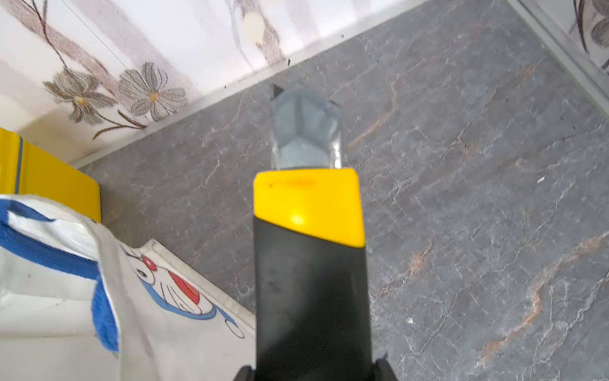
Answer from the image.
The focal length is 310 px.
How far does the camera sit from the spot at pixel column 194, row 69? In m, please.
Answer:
around 0.530 metres
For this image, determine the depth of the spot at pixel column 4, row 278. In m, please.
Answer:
around 0.263 metres
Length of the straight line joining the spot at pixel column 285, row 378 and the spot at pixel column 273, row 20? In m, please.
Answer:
around 0.518 metres
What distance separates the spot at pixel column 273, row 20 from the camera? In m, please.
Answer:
around 0.503 metres
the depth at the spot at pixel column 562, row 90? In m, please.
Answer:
around 0.370 metres
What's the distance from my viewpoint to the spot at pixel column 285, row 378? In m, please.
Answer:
around 0.077 metres
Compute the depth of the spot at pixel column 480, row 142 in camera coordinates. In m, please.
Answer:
around 0.374 metres
